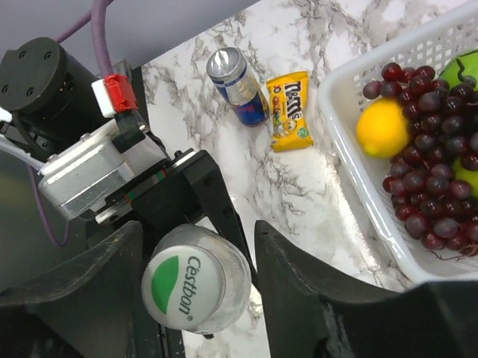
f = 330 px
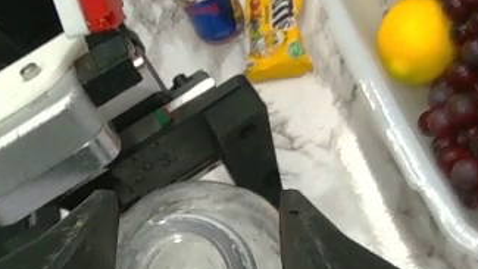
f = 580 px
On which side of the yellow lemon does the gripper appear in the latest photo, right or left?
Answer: left
